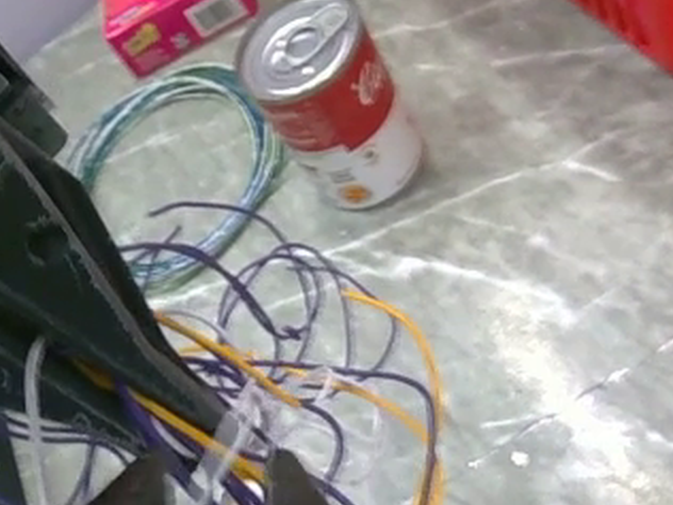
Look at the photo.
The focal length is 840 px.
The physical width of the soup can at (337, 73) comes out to 6.2 cm.
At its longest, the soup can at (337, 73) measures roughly 11.6 cm.
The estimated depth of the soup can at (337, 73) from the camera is 38.6 cm.
